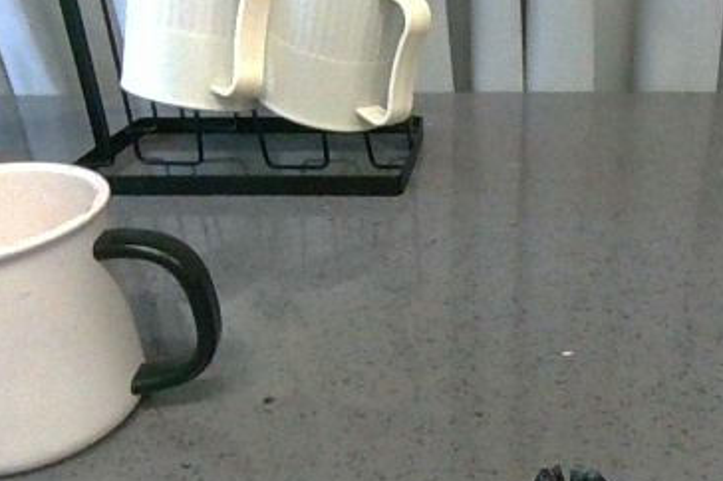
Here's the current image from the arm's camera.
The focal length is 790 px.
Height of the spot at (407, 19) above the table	12 cm
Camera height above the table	19 cm
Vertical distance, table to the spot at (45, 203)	8 cm
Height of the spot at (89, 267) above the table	7 cm
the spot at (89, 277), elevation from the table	7 cm
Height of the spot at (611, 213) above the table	0 cm
